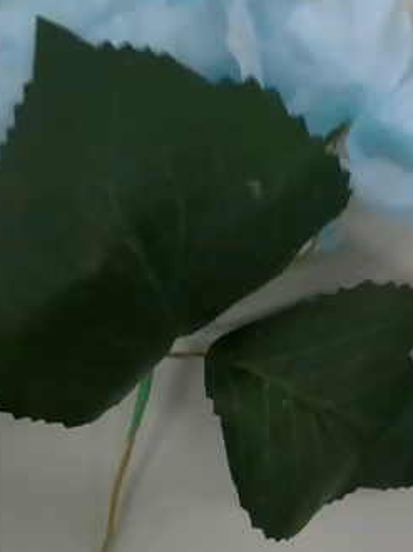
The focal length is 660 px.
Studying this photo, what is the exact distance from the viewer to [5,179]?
128mm

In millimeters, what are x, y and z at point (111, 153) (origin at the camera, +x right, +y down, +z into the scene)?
(-18, -23, 125)

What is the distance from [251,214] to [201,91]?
2.6 centimetres

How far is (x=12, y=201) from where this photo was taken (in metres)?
0.128

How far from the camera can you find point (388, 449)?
0.740 ft

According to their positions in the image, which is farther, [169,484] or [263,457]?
[169,484]

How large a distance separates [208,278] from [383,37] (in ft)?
0.211

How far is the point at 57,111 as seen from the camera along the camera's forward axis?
0.126 meters

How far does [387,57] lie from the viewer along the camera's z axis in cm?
14.8

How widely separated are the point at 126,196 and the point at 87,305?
0.94 inches

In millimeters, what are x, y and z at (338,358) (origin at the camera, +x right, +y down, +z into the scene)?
(38, 24, 192)

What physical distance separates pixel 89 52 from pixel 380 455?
0.546 feet

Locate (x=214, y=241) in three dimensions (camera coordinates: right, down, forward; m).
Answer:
(0.001, -0.007, 0.133)

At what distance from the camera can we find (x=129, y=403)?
0.805 feet

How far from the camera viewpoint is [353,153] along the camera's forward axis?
0.487 feet

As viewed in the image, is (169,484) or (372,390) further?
(169,484)

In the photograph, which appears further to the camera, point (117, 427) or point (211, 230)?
point (117, 427)

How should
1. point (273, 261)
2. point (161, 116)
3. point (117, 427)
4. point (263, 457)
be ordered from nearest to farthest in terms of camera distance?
point (161, 116) < point (273, 261) < point (263, 457) < point (117, 427)

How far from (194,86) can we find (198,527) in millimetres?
199

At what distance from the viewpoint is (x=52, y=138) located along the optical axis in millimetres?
126

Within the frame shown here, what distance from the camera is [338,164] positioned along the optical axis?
0.132 m

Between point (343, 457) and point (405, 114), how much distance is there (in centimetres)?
10.6

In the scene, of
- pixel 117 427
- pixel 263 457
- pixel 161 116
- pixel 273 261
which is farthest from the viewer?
pixel 117 427
